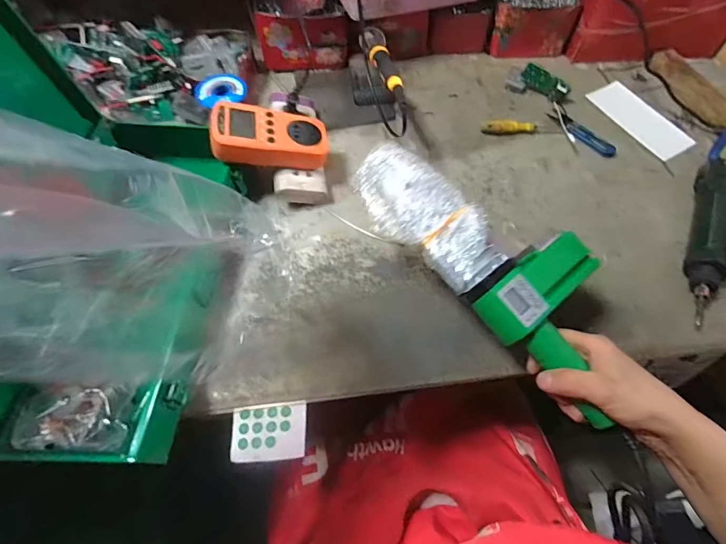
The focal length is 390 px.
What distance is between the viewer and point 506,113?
558 mm

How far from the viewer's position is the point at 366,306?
442 millimetres

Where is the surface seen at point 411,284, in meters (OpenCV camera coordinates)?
(0.058, 0.014, 0.453)

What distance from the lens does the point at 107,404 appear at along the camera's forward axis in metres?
0.375

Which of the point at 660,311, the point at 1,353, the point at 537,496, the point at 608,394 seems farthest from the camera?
the point at 537,496

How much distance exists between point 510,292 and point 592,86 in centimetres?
46.4

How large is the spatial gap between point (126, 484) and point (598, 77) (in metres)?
1.340

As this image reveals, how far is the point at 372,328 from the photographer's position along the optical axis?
43.1cm

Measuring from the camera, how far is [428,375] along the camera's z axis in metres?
0.409

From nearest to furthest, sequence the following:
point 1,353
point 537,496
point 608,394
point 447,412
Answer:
1. point 1,353
2. point 608,394
3. point 537,496
4. point 447,412

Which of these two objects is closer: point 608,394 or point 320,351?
point 608,394

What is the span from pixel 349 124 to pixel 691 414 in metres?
0.514

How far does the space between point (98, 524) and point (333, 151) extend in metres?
1.057

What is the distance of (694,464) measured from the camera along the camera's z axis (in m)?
0.291

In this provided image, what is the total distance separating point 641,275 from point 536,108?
0.286 meters

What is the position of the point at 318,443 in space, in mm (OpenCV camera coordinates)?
(-59, 238, 575)

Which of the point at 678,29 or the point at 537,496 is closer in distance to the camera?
the point at 537,496

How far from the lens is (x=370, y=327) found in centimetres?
43.2

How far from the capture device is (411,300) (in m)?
0.445

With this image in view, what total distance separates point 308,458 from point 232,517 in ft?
2.045

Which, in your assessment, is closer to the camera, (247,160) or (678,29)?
(247,160)

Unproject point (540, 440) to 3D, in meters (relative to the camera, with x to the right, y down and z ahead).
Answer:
(0.268, 0.253, 0.584)

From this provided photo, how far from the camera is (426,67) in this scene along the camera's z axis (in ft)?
2.003
